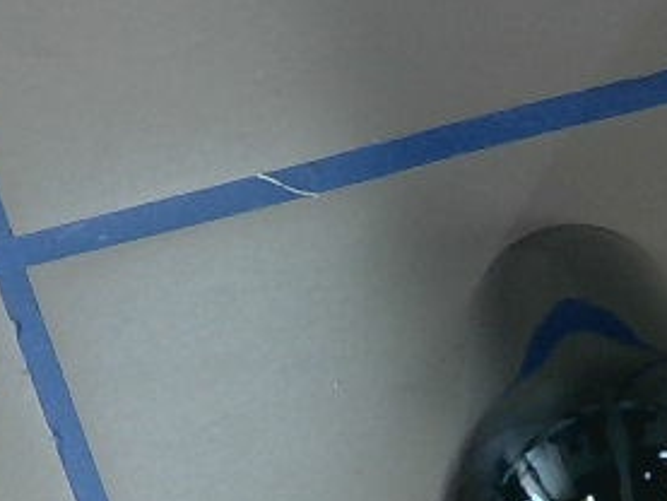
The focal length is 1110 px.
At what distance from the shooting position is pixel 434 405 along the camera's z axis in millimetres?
356

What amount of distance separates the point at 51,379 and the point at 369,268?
0.353ft

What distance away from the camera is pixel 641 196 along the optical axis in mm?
333

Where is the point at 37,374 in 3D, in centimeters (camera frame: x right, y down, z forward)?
(-9.2, 3.9, 37.1)

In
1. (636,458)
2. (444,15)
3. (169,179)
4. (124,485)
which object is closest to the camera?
(636,458)

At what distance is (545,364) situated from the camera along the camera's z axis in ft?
0.710

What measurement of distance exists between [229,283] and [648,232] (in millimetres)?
131

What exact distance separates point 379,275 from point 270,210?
0.127ft

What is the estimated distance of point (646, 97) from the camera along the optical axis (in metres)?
0.326

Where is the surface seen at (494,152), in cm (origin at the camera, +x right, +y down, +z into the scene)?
(4.9, -3.0, 33.6)

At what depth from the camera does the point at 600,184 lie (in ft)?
1.095

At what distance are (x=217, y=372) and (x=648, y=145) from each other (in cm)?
15.3

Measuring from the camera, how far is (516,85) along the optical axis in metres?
0.331

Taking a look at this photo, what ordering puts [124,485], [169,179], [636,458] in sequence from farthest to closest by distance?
[124,485] → [169,179] → [636,458]

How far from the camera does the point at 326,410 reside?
14.23 inches

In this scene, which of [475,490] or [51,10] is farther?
[51,10]

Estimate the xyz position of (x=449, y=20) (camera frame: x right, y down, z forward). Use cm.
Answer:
(3.4, -6.8, 33.0)

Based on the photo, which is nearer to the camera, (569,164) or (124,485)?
(569,164)

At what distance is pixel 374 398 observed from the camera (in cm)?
35.9

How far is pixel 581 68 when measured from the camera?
0.327m

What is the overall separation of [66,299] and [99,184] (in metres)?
0.039

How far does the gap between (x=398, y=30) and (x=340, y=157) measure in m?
0.042

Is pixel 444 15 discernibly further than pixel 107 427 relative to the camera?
No
